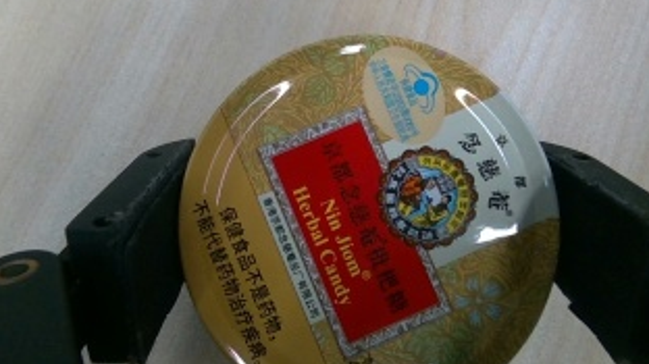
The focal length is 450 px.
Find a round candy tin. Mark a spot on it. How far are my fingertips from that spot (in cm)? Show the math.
Where the fingertips would meet: pixel (358, 169), depth ≈ 11.4 cm
Round candy tin: pixel (371, 223), depth ≈ 7.5 cm
Ahead = object depth - fingertip depth = 7.5 - 11.4 = -3.9 cm
Right of the fingertips ≈ -0.1 cm
Down from the fingertips ≈ 0.6 cm
Straight-line distance = √(ahead² + right² + down²) = √((-3.9)² + (-0.1)² + 0.6²) = 3.9 cm
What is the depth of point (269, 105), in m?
0.077
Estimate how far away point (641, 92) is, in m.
0.114
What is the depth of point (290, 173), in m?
0.076
